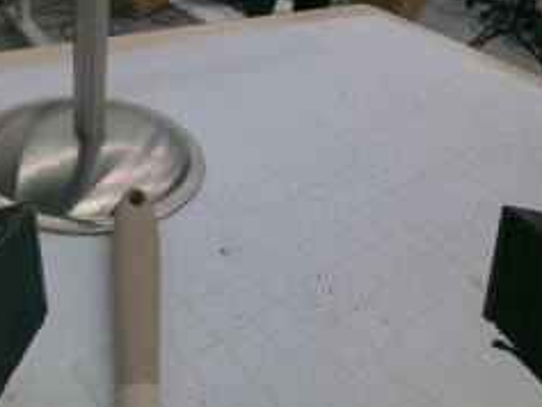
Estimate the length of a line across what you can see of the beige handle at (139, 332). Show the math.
Real span ≈ 1.8 cm
Edge pixels: (115, 332), (158, 332)
Span in pixels = 158 - 115 = 43 px
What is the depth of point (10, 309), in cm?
8.1
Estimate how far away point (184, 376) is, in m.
0.209
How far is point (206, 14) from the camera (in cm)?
240.4
